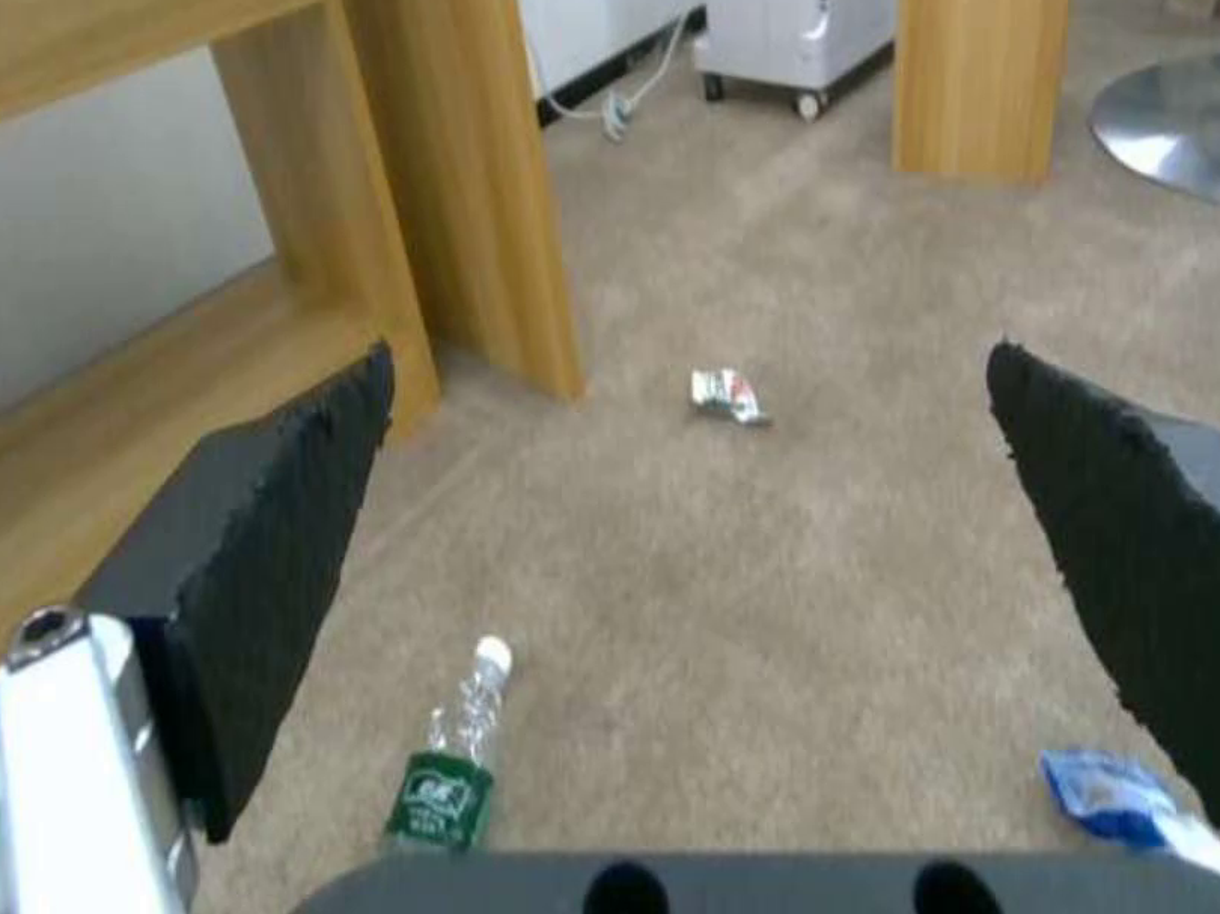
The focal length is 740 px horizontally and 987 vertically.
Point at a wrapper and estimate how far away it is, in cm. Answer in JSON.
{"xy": [726, 398], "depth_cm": 80.1}
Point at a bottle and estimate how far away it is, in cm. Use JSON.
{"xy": [451, 759], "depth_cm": 51.7}
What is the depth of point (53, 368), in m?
1.021
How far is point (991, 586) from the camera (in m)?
0.597
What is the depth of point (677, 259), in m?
1.080
